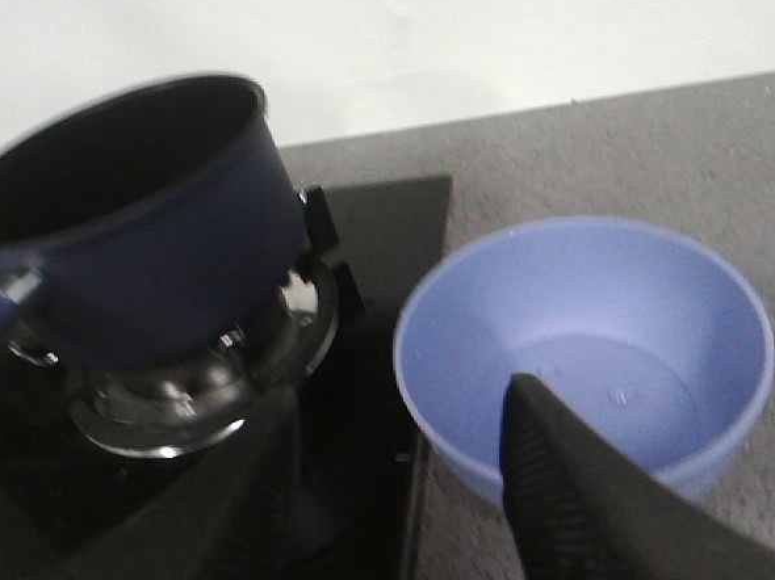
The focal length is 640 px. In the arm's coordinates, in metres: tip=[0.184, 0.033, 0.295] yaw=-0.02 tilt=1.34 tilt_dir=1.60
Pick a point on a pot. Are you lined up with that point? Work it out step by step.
Pot: pixel (162, 240)
Spot straight below the gripper: below the image
Offset right in the image ≈ -0.115 m
Offset up in the image ≈ 0.161 m
Image right, in the arm's axes = (cos(yaw), sin(yaw)) = (cos(-0.02), sin(-0.02)) = (1.000, -0.020)
Image up, in the arm's axes = (-sin(yaw), cos(yaw)) = (0.020, 1.000)
Move = offset right × image right + offset up × image up = -0.115 × (1.000, -0.020) + 0.161 × (0.020, 1.000) = (-0.112, 0.163) m
New position = tip + move = (0.184, 0.033) + (-0.112, 0.163) = (0.072, 0.196) m
Distance to move = √((-0.112)² + 0.163²) = 0.198 m
Lined up (within 0.02 m)? 0.198 ≥ 0.02, so no
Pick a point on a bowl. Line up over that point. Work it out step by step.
Bowl: pixel (587, 345)
Spot straight below the gripper: below the image
Offset right in the image ≈ 0.064 m
Offset up in the image ≈ 0.169 m
Image right, in the arm's axes = (cos(yaw), sin(yaw)) = (cos(-0.02), sin(-0.02)) = (1.000, -0.020)
Image up, in the arm's axes = (-sin(yaw), cos(yaw)) = (0.020, 1.000)
Move = offset right × image right + offset up × image up = 0.064 × (1.000, -0.020) + 0.169 × (0.020, 1.000) = (0.067, 0.168) m
New position = tip + move = (0.184, 0.033) + (0.067, 0.168) = (0.251, 0.201) m
Distance to move = √(0.067² + 0.168²) = 0.181 m
Lined up before the move (within 0.02 m)? 0.181 ≥ 0.02, so no
